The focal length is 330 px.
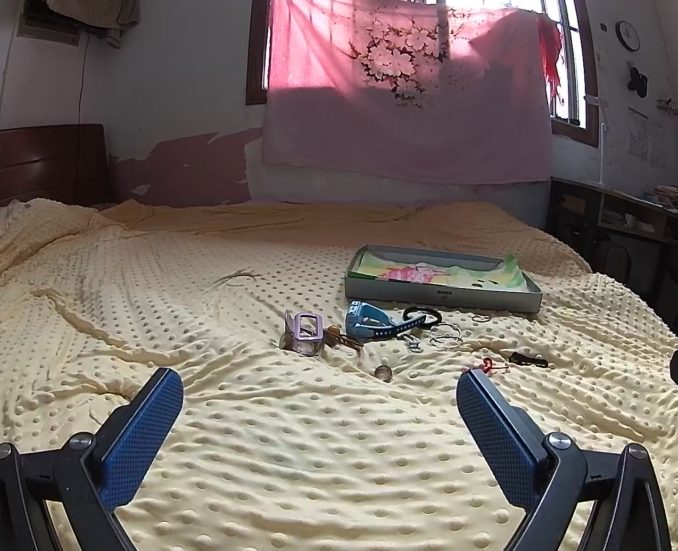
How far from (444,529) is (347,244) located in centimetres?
90.8

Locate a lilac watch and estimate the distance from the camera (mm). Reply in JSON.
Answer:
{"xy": [304, 331], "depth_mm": 411}

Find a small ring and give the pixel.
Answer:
(384, 372)

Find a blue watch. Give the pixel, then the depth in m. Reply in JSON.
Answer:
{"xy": [371, 321], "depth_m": 0.469}

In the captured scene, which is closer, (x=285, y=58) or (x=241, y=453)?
(x=241, y=453)

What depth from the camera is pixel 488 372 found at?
0.345m

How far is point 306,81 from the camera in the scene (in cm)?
127.8

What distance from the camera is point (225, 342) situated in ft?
1.171

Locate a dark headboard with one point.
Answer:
[1,169]

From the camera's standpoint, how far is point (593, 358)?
1.125 feet

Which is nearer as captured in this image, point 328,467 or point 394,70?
point 328,467

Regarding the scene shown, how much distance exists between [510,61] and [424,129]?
0.588 metres

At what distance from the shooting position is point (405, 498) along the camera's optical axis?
0.182m

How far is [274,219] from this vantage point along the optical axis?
4.249 ft

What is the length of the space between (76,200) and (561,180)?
228.0 centimetres

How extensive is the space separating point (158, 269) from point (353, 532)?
2.078 ft

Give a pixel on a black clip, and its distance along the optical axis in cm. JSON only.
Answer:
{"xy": [529, 360], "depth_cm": 36.4}

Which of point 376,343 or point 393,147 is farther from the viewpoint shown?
point 393,147

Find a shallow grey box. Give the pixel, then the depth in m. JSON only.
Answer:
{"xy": [443, 292], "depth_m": 0.507}

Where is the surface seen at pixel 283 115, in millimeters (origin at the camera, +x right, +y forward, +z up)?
(-238, 1326, 716)

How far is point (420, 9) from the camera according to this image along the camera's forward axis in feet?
3.663

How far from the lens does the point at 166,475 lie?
185 millimetres

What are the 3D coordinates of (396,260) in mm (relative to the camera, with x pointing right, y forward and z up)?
(134, 752, 36)
